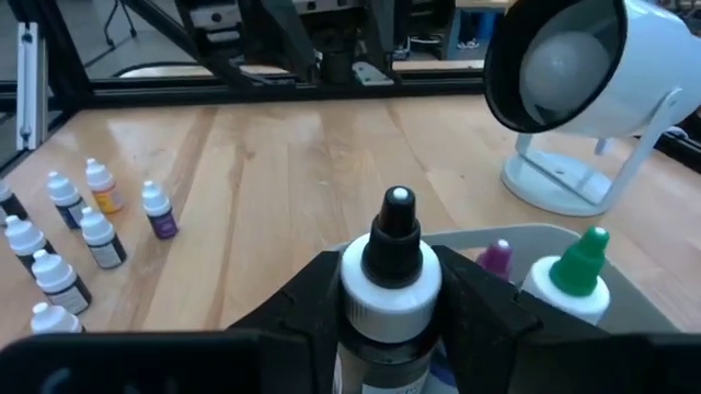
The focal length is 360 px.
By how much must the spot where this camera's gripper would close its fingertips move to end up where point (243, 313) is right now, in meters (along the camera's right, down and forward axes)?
(-0.082, 0.057, 0.122)

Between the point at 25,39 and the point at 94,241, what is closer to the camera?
the point at 94,241

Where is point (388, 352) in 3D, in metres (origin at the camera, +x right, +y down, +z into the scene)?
(0.009, 0.040, 0.091)

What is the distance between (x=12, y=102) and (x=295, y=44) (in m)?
0.495

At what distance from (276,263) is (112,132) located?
1.027 feet

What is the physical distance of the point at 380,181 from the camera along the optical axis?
35.9cm

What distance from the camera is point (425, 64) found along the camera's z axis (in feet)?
2.191

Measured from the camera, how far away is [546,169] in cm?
35.8

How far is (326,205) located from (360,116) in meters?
0.201

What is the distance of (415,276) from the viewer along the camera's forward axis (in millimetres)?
87

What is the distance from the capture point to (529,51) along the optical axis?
292mm

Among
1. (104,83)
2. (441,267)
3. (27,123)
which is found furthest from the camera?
(104,83)

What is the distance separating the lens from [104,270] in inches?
10.11

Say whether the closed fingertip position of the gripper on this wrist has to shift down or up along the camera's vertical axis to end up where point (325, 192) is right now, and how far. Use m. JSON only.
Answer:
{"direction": "up", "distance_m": 0.025}

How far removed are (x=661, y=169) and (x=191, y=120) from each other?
0.564 metres

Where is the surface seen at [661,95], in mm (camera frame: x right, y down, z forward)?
(217, -72, 247)

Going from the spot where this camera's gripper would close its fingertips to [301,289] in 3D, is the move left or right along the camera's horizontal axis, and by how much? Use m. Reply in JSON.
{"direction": "left", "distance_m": 0.021}

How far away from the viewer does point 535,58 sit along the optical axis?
0.928ft

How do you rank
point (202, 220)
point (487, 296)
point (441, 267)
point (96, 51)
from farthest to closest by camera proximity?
point (96, 51) > point (202, 220) > point (441, 267) > point (487, 296)

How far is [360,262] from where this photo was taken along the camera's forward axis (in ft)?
0.301

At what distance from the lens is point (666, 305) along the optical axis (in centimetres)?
24.5

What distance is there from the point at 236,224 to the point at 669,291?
0.335 metres

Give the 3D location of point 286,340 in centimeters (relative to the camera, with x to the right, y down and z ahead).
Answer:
(-0.8, 1.8, 4.4)

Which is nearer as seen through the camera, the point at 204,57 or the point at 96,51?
the point at 204,57

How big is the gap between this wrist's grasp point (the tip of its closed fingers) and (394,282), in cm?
2.4

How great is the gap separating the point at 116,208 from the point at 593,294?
0.347m

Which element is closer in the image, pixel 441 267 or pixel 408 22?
pixel 441 267
